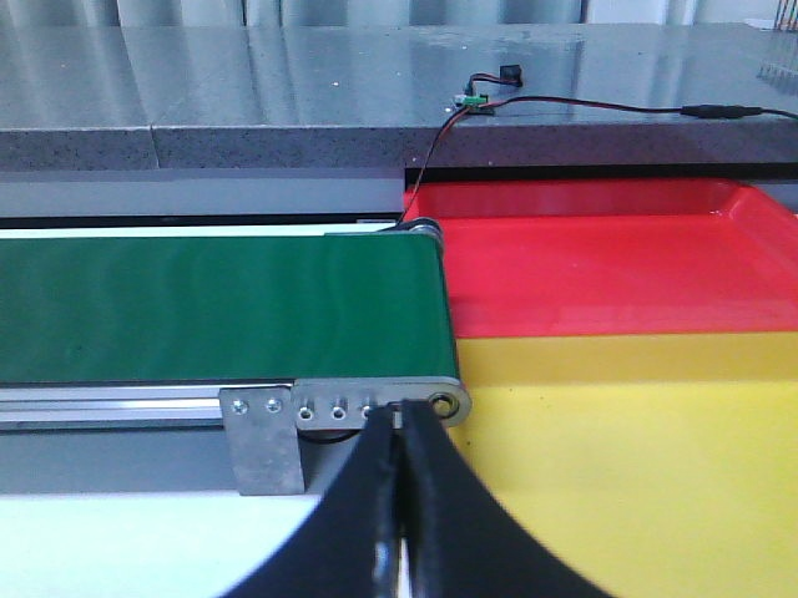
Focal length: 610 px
Right now, the red tray at 550,258 is 16.8 inches from the gripper tips.
The yellow tray at 641,451 lies roughly 10.1 inches from the fingertips.
